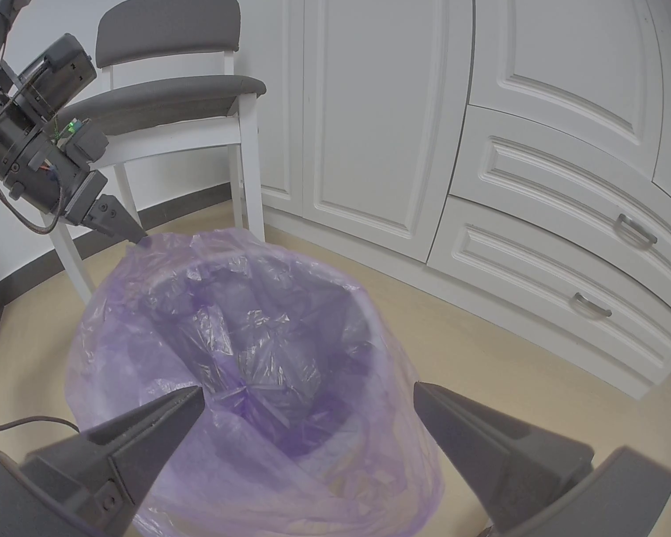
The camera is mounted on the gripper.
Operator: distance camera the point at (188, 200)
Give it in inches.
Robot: The depth is 35.3 in.
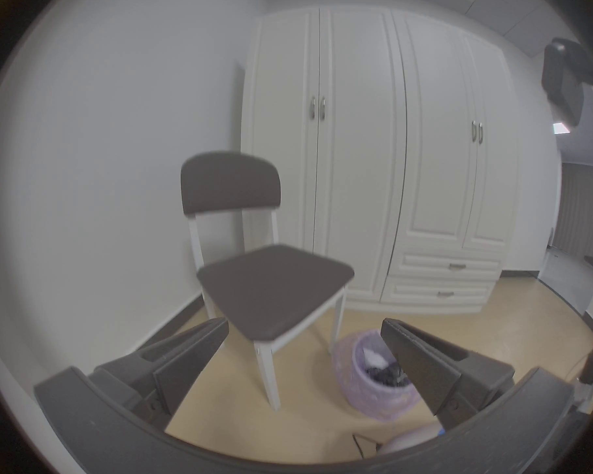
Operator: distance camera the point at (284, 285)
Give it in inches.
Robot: The depth is 16.5 in.
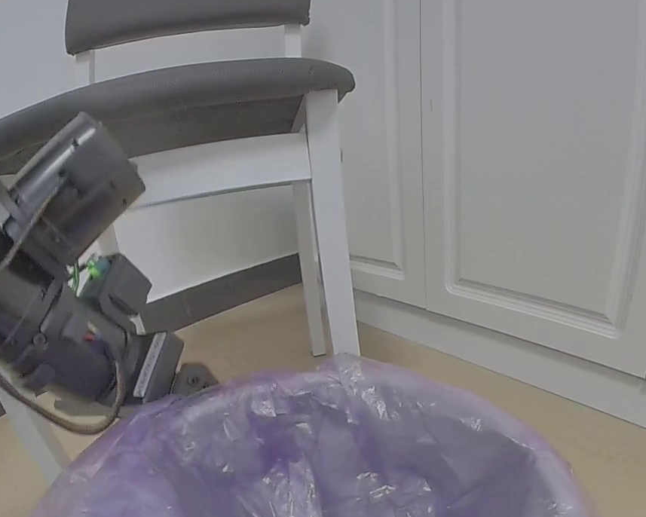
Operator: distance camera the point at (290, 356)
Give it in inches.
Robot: The depth is 31.2 in.
